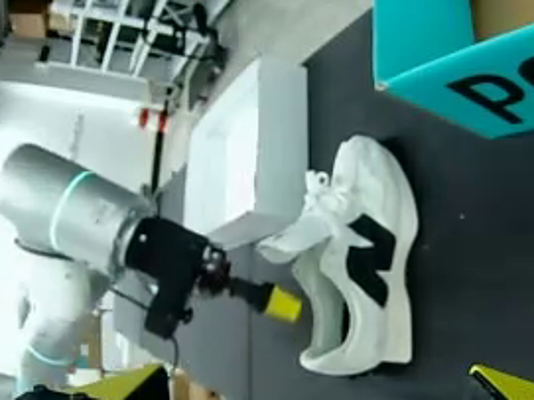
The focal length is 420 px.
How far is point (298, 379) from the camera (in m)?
0.660
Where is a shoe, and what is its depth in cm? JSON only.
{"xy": [349, 239], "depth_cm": 45.5}
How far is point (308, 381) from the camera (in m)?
0.636
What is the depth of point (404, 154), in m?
0.509
